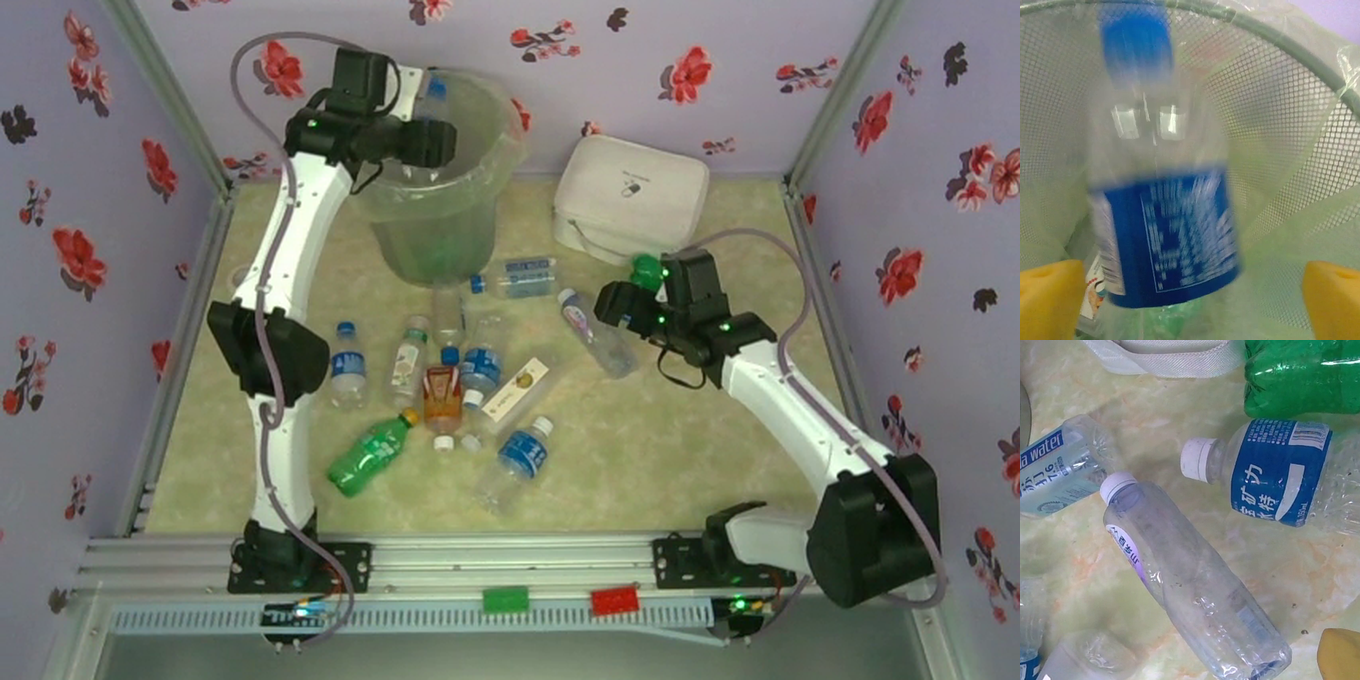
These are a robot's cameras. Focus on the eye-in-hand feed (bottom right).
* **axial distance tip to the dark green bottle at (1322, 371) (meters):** 0.12
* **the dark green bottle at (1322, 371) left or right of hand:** right
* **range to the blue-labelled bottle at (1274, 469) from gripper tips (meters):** 0.12
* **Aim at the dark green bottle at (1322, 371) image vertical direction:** up
